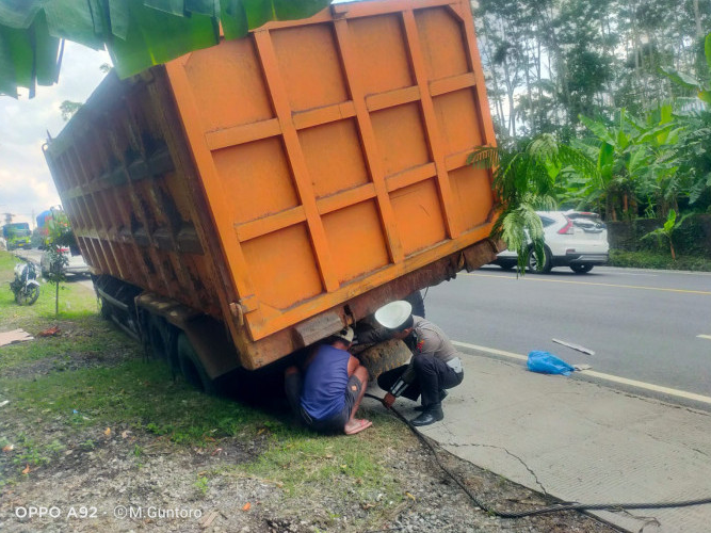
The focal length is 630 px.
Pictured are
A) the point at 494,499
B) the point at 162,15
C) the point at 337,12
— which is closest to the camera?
the point at 162,15

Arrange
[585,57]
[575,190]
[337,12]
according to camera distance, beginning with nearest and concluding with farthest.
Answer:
[337,12], [575,190], [585,57]

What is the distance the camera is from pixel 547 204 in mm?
5251

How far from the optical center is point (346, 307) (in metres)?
4.82

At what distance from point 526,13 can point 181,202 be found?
34.4 m

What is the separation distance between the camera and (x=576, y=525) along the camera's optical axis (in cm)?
339

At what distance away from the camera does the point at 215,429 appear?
5.01 metres

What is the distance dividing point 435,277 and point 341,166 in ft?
4.38

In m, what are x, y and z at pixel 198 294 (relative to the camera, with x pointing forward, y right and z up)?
(5.27, -1.31, -0.24)

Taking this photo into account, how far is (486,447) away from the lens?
4538mm

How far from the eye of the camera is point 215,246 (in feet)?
13.8

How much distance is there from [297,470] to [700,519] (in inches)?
93.0

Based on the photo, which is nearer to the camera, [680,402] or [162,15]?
[162,15]

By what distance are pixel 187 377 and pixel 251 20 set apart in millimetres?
4137

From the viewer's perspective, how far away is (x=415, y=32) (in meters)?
4.96

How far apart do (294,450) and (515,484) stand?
5.03 feet

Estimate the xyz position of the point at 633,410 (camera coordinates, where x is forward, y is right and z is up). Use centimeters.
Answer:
(517, 229, -119)

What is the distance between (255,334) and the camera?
167 inches

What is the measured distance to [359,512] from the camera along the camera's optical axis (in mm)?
3621

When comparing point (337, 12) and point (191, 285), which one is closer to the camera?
point (337, 12)

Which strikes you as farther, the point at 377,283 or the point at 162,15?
the point at 377,283

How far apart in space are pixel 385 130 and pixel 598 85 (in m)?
30.2

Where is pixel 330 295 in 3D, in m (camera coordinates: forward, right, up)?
(4.63, -0.18, -0.22)
